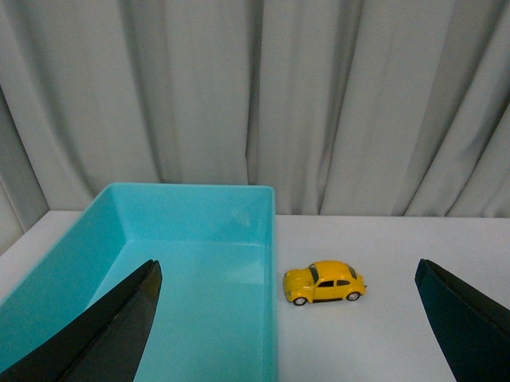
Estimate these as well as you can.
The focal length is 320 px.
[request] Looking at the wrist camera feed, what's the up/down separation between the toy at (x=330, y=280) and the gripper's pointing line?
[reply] 21.4 centimetres down
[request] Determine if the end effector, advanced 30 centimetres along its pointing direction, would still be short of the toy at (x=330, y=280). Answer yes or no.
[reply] No
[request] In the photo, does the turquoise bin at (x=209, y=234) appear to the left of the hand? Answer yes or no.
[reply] Yes
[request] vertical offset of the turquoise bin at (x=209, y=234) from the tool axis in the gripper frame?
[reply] 22.9 centimetres down
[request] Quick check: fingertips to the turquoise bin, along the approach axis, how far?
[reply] 32.0 centimetres
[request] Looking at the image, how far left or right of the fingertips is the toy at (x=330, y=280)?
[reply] 8.3 centimetres to the right
